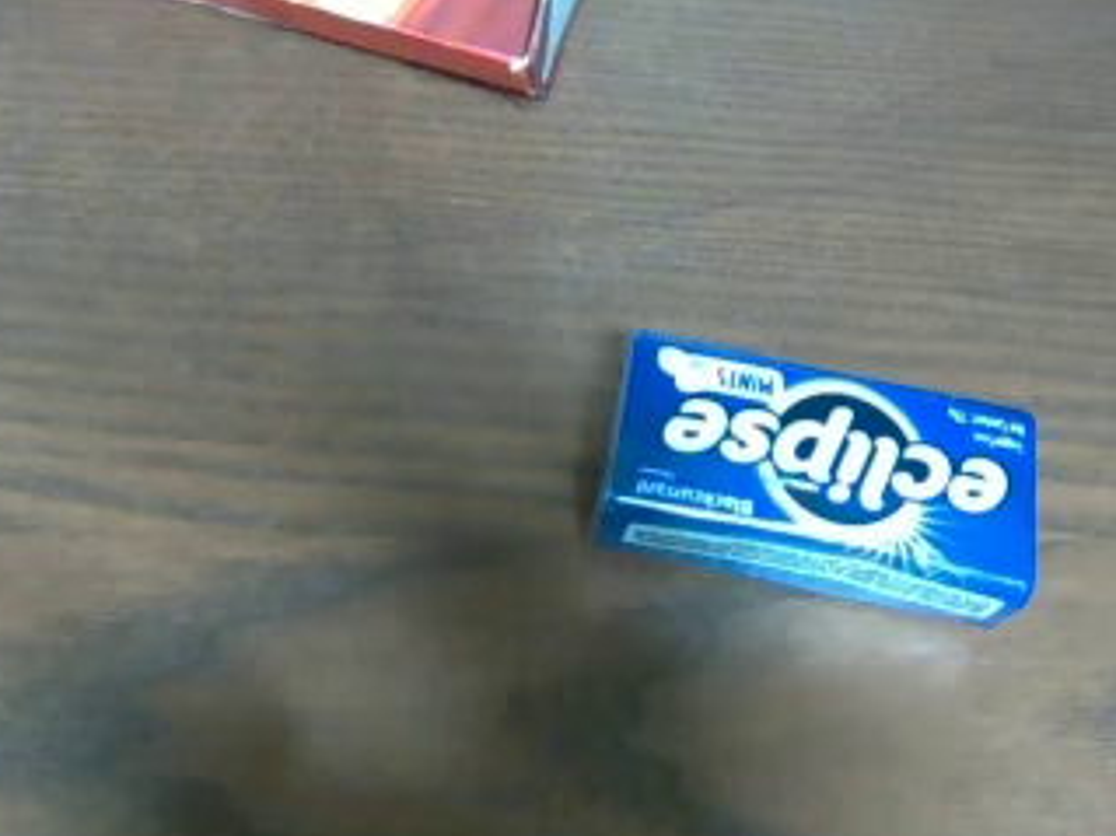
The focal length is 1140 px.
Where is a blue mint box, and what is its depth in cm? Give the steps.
Location: (830, 480)
Opposite edges: (618, 437), (1032, 524)
Apparent span = sqrt((1032 - 618)**2 + (524 - 437)**2) = 423 px
Real span ~ 7.4 cm
Depth = focal length * real span / apparent span = 1140 * 7.4 / 423 = 19.9 cm
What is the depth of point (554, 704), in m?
0.202
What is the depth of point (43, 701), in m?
0.195
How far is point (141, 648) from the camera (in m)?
0.200
